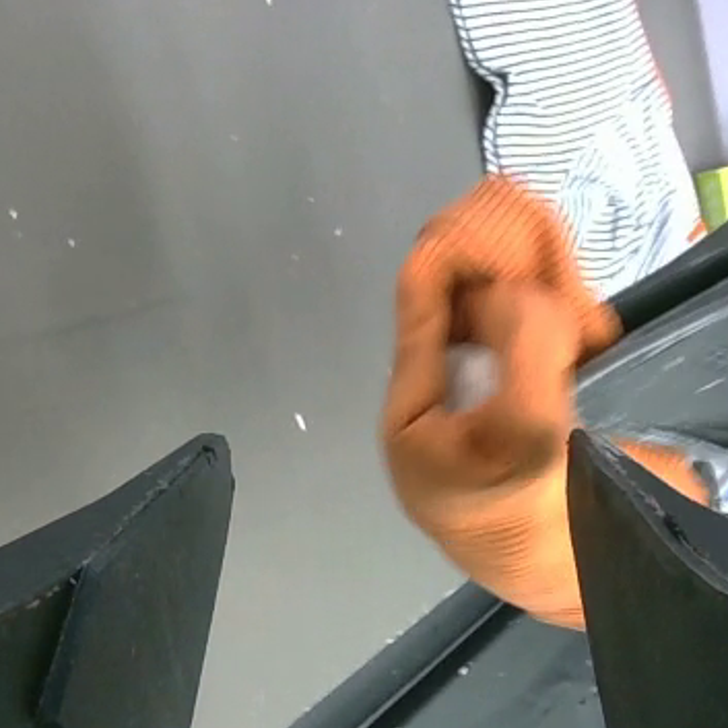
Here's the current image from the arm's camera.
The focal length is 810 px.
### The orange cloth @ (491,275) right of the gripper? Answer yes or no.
yes

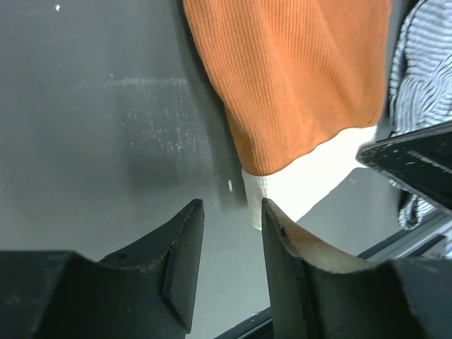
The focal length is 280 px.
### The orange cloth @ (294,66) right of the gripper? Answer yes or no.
yes

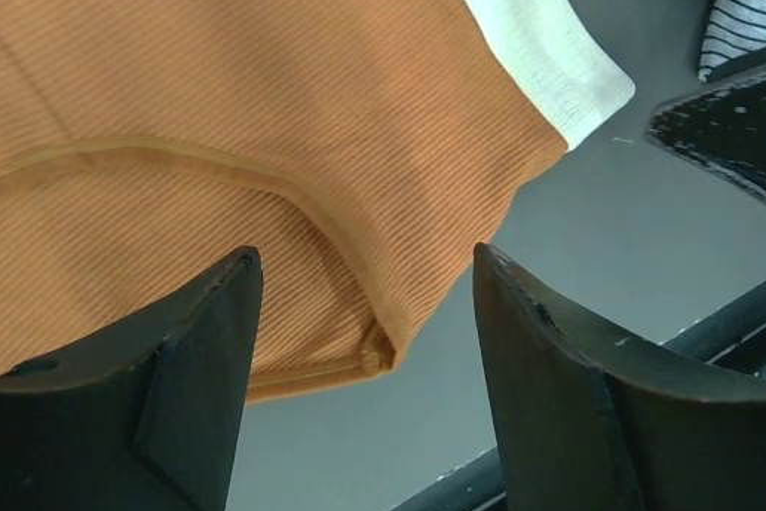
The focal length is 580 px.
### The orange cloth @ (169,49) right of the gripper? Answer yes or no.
no

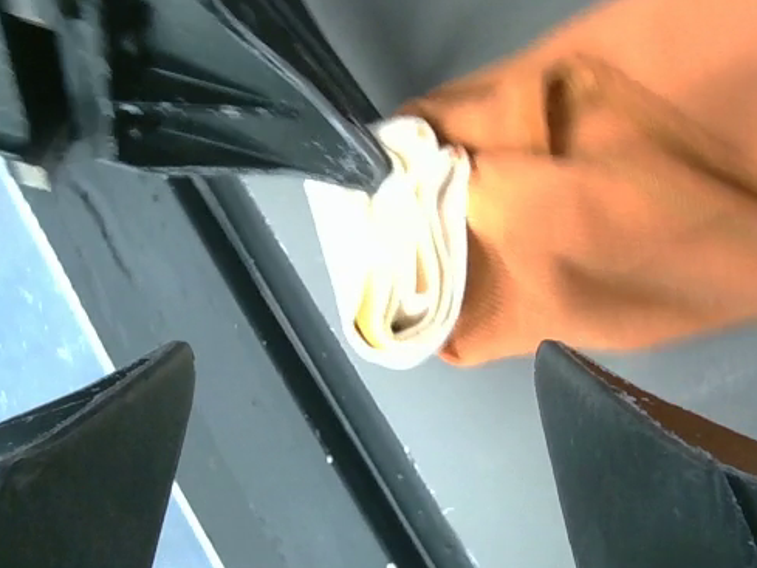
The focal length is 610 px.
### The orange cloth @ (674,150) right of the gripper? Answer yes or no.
yes

